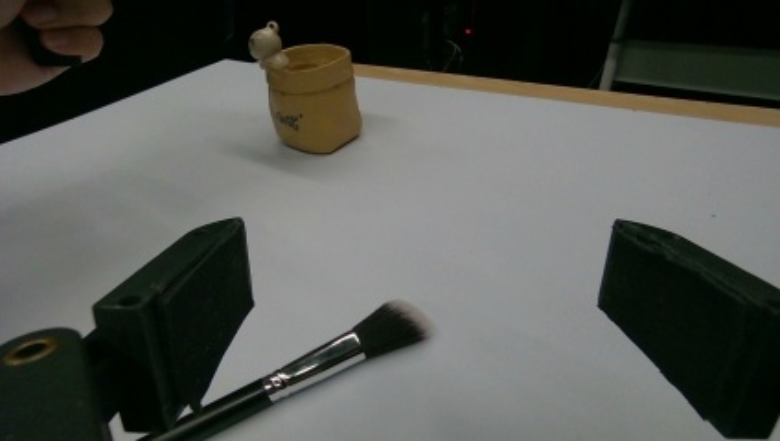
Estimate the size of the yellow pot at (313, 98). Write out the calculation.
Actual size ≈ 10.4 cm
Edges: (304, 44), (322, 153)
Size in the image = √((322 - 304)² + (153 - 44)²) = 110 px
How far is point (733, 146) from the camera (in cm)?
30.6
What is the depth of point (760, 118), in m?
0.371
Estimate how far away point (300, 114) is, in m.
0.336
